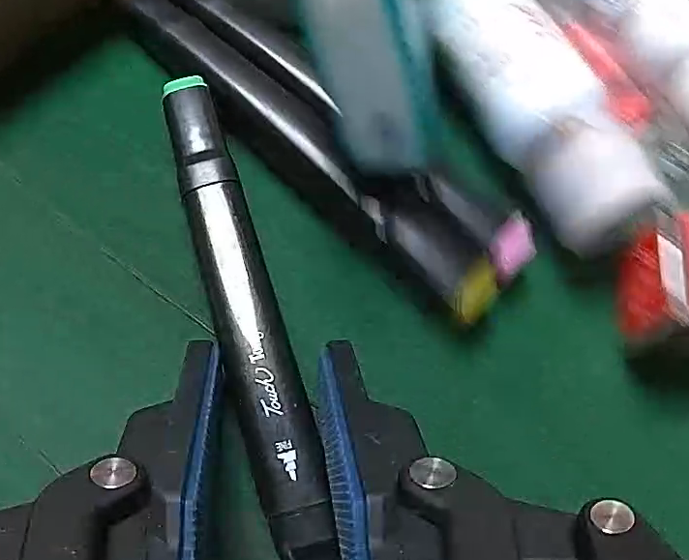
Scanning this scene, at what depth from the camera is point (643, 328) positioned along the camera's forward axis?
0.420 ft

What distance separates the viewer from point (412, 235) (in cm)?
12.8

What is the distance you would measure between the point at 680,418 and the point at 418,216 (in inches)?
3.39

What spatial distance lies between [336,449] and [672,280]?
0.081 meters

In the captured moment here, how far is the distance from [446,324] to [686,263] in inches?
2.28

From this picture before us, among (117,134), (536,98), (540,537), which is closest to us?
(540,537)

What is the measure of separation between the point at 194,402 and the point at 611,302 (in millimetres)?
105

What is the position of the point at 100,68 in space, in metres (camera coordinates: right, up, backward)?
(-0.075, 0.065, -0.165)

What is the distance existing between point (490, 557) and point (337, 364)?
0.166 feet

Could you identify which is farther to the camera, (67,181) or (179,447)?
(67,181)

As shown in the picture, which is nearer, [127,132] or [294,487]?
[294,487]

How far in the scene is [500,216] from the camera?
130 mm

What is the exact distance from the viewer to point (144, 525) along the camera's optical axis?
0.072 metres

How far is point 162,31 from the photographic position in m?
0.153

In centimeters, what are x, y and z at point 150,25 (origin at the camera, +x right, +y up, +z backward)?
(-5.6, 7.4, -15.6)

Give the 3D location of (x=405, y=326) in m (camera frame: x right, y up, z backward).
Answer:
(0.014, -0.011, -0.138)

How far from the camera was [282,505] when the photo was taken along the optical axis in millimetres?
101

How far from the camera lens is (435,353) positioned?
5.33 inches

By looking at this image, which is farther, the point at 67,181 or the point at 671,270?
the point at 67,181

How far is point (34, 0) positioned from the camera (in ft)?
0.483

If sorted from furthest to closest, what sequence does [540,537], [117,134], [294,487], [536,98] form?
1. [117,134]
2. [536,98]
3. [294,487]
4. [540,537]

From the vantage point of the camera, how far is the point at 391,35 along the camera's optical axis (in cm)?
10.6
